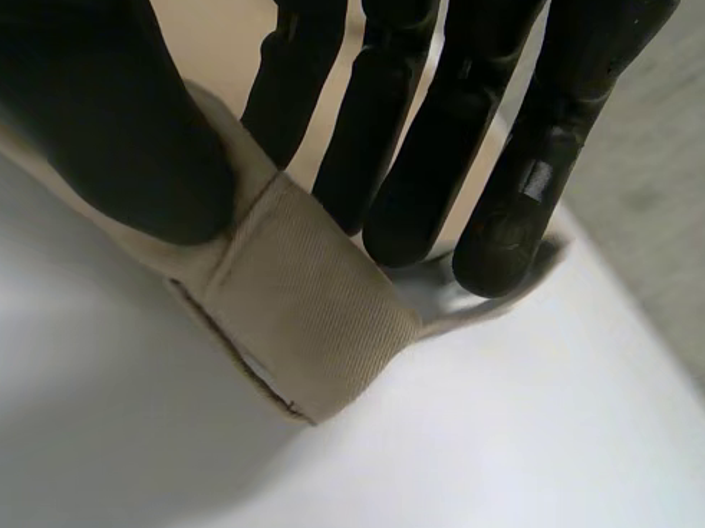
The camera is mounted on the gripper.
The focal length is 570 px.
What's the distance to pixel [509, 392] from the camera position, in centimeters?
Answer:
33.6 cm
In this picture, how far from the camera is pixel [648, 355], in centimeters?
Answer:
56.8 cm
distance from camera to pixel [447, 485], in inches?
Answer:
9.9 in
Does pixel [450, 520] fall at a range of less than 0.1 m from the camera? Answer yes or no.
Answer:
no
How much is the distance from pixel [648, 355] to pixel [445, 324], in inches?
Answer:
13.5 in
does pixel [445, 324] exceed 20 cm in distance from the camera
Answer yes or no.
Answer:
yes
